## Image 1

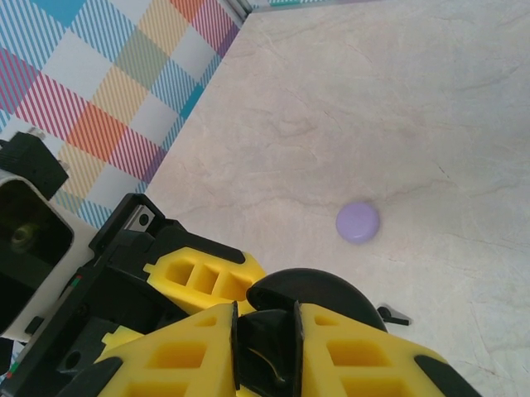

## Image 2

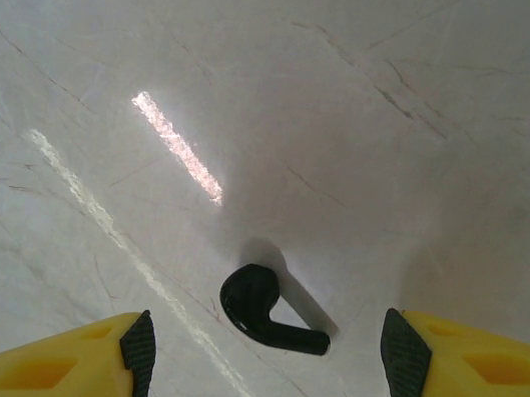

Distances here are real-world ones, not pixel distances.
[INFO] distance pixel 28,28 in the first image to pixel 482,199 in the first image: 688 millimetres
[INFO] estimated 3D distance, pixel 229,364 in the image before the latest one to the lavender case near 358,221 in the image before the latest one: 328 millimetres
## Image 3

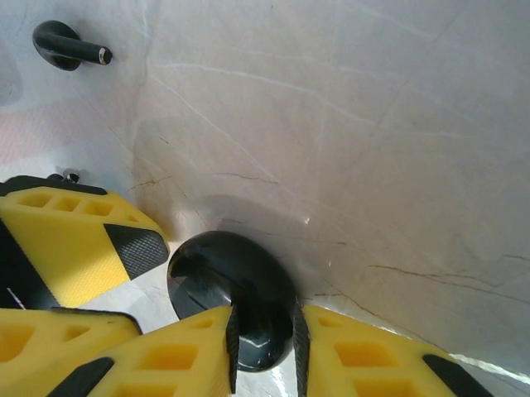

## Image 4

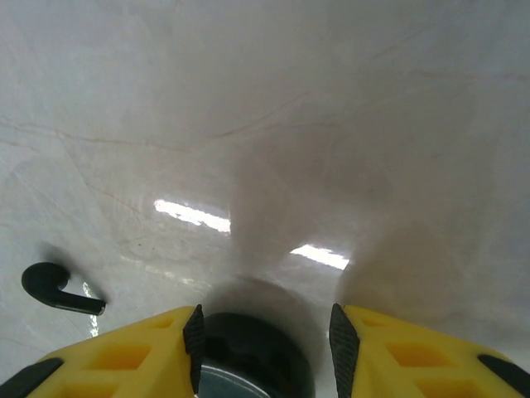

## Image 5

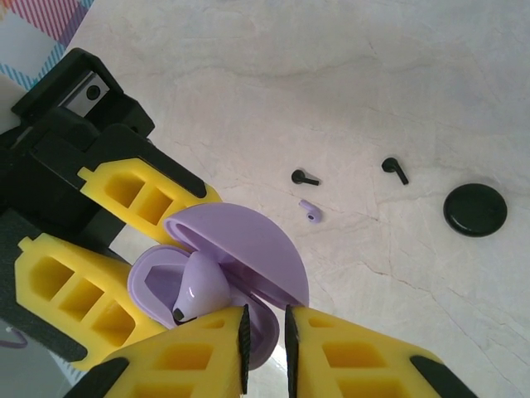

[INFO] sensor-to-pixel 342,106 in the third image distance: 67 millimetres
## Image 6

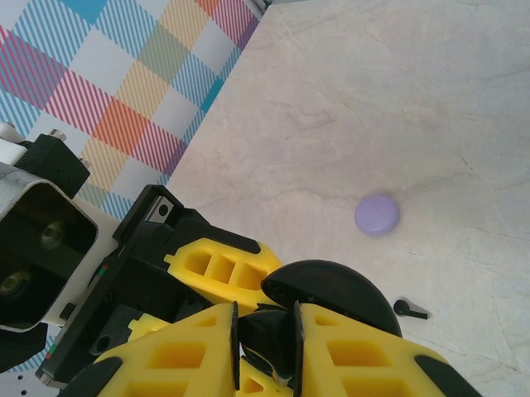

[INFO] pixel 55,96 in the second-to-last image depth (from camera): 116 millimetres
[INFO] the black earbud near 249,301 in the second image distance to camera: 102 millimetres
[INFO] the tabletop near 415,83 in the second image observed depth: 80 millimetres
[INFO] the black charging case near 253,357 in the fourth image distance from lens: 90 millimetres
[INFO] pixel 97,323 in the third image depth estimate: 86 millimetres
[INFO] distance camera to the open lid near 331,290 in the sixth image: 100 millimetres
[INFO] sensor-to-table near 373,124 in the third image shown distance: 65 millimetres
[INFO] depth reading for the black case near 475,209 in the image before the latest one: 288 millimetres
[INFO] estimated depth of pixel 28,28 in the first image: 520 millimetres
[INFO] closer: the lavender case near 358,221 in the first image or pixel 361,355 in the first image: Pixel 361,355 in the first image
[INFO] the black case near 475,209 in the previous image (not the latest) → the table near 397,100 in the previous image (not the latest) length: 139 millimetres
